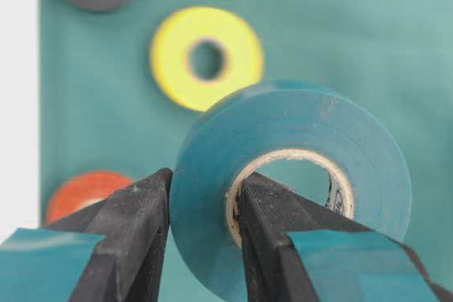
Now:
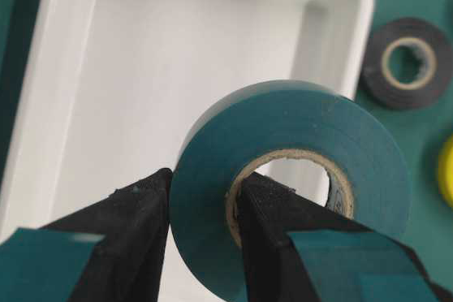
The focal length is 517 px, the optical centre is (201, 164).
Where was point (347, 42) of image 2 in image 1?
out of view
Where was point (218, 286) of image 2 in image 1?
moved
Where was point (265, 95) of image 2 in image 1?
moved
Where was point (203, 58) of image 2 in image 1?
out of view
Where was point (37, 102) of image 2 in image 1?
out of view
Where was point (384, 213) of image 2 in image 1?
moved
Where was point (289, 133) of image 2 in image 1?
moved
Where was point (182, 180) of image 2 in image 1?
moved
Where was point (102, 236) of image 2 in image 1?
on the gripper
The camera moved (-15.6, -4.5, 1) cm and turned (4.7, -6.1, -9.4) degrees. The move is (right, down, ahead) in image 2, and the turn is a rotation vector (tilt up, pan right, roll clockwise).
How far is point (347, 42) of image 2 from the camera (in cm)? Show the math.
Same point in image 1: out of view, so can't triangulate
Depth ≈ 36.1 cm
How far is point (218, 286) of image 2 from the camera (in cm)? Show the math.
Same point in image 1: it moved, so can't triangulate
Depth ≈ 15.4 cm
